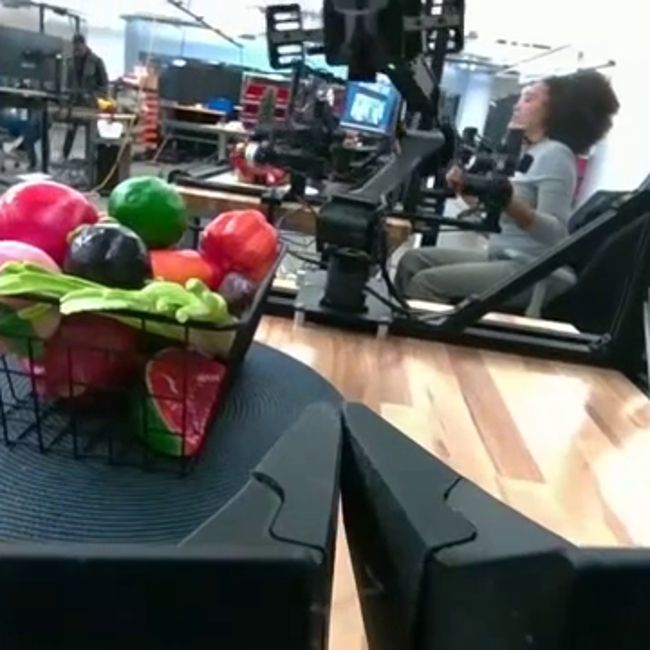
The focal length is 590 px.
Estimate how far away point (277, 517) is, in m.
0.06
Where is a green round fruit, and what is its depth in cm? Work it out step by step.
Location: (148, 206)
Edge pixels: (121, 184), (183, 234)
Span in the image = √((183 − 121)² + (234 − 184)²) = 80 px
Physical span ≈ 6.6 cm
Distance = focal length × physical span / span in the image = 590 × 6.6 / 80 = 48.7 cm
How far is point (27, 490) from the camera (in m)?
0.37
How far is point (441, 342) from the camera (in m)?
0.75
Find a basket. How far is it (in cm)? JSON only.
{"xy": [103, 394], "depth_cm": 44.9}
